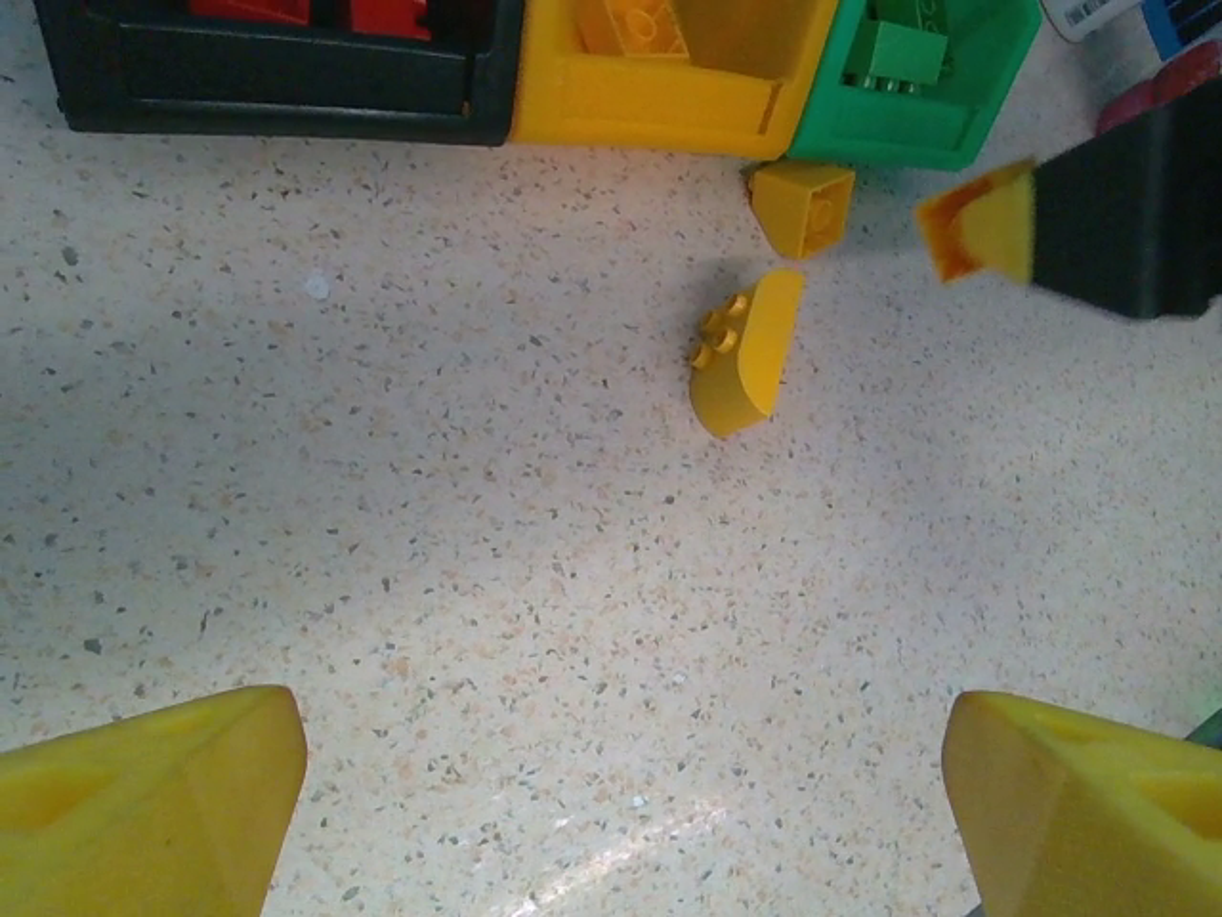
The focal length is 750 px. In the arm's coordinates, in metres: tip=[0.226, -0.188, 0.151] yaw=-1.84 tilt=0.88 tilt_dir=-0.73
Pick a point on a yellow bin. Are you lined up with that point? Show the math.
Yellow bin: pixel (722, 86)
Where the gripper would land if it went straight down: (387, 699)
Offset right in the image ≈ 0.088 m
Offset up in the image ≈ 0.213 m
Image right, in the arm's axes = (cos(yaw), sin(yaw)) = (cos(-1.84), sin(-1.84)) = (-0.266, -0.964)
Image up, in the arm's axes = (-sin(yaw), cos(yaw)) = (0.964, -0.266)
Move = offset right * image right + offset up * image up = 0.088 * (-0.266, -0.964) + 0.213 * (0.964, -0.266) = (0.182, -0.141) m
Goal = tip + move = (0.226, -0.188) + (0.182, -0.141) = (0.408, -0.329) m
Distance to move = sqrt(0.182^2 + (-0.141)^2) = 0.230 m
Lined up (within 0.02 m)? 0.230 >= 0.02, so no
